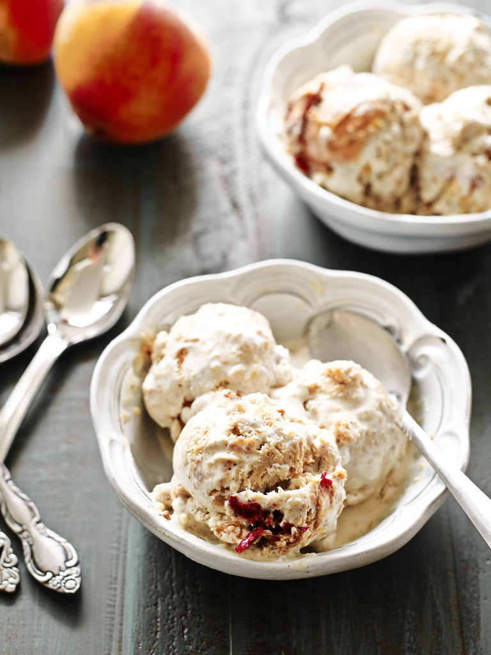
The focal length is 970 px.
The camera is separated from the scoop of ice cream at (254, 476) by 32.7 centimetres.
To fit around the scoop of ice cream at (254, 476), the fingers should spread 6.0 centimetres.
